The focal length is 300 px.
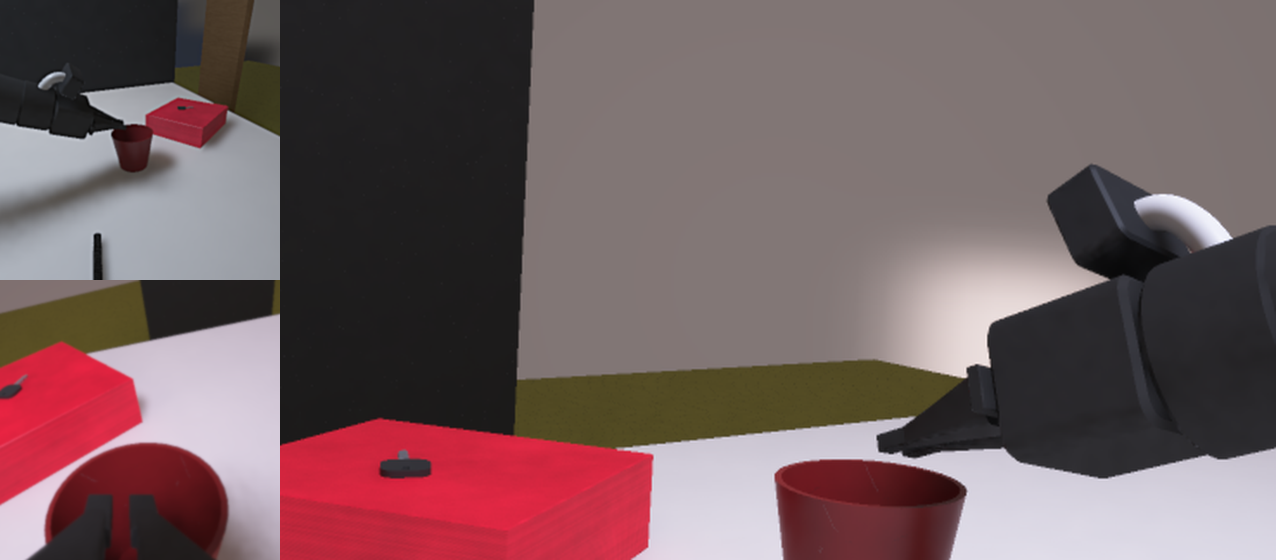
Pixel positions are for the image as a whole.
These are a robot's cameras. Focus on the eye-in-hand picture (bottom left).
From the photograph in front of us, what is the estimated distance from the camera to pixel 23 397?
0.303 m

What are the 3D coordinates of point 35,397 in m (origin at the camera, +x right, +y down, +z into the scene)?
(-0.106, -0.021, 0.296)

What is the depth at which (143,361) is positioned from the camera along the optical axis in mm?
445

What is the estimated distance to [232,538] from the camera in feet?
0.651

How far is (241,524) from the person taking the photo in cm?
20.6

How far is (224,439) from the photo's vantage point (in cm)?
27.8

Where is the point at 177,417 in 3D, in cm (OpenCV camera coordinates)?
(3.9, -0.2, 31.8)

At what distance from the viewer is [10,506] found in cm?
25.6

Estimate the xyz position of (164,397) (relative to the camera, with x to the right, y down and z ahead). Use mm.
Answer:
(27, -25, 354)

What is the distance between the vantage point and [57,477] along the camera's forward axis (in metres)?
0.276

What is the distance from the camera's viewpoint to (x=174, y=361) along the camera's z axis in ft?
1.396

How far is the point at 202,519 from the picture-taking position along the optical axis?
16.4 cm
